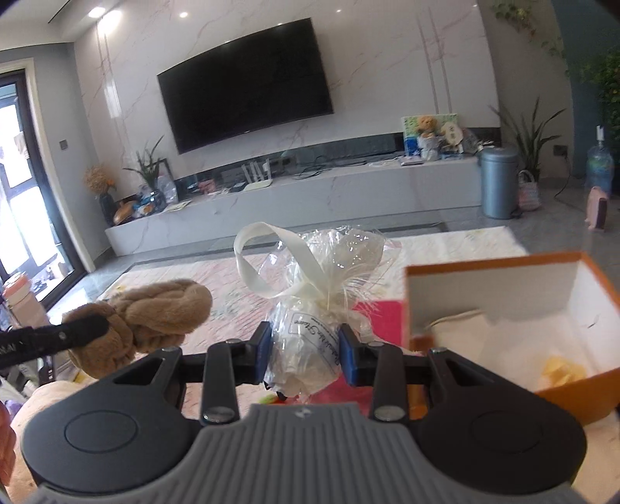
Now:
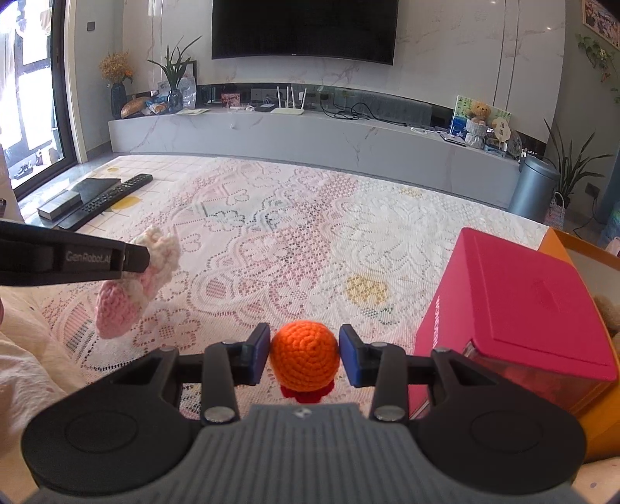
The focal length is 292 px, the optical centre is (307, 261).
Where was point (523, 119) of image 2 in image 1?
[469, 114]
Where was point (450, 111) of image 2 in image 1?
[401, 134]
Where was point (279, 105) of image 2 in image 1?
[249, 181]
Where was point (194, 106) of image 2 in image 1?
[177, 199]
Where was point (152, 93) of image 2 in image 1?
[137, 196]
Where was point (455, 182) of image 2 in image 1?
[425, 199]
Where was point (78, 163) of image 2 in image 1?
[88, 273]
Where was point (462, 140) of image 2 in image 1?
[419, 158]
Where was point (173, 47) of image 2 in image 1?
[142, 151]
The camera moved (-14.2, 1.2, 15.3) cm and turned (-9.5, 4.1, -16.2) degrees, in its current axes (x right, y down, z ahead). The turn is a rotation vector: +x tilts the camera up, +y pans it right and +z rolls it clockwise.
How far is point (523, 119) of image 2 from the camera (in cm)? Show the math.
In image 1: (469, 114)
Lens distortion: too large to triangulate
Depth by eye ~ 132.5 cm
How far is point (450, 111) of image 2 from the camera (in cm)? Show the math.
In image 1: (401, 134)
Lens distortion: too large to triangulate
Depth by eye ~ 150.3 cm
